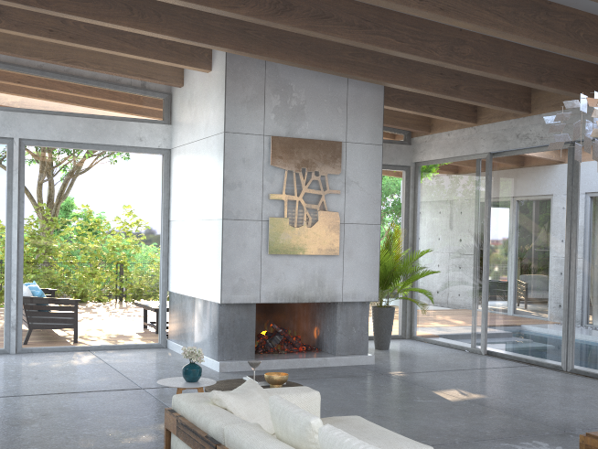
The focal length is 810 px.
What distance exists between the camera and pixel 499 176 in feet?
35.7

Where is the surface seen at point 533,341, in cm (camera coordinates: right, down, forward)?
(296, 148, 1016)

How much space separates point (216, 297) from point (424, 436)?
3.60m

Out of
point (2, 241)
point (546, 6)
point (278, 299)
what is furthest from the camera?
point (2, 241)

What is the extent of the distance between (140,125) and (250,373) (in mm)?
3794

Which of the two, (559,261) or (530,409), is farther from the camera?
(559,261)

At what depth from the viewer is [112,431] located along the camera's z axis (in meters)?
6.19

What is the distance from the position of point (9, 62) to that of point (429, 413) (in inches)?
265

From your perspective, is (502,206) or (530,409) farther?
(502,206)

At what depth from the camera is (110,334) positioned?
10.6 metres

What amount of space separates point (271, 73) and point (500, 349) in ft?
15.6

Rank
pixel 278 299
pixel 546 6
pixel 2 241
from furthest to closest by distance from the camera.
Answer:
pixel 2 241 → pixel 278 299 → pixel 546 6

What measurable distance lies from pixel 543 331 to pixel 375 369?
7.37 ft

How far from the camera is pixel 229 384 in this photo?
5871 millimetres

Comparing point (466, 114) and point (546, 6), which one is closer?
point (546, 6)

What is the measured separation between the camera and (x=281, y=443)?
12.6 ft

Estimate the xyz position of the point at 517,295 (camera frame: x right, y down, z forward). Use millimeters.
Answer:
(2830, 927, 10476)

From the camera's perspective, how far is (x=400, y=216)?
12.6 meters

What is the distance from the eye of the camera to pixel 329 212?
31.4 feet

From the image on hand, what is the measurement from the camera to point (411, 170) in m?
12.6

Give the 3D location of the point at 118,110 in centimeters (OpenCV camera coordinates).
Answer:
(-237, -149, 1072)

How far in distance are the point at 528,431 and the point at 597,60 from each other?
11.4 feet

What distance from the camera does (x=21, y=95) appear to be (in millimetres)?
10209
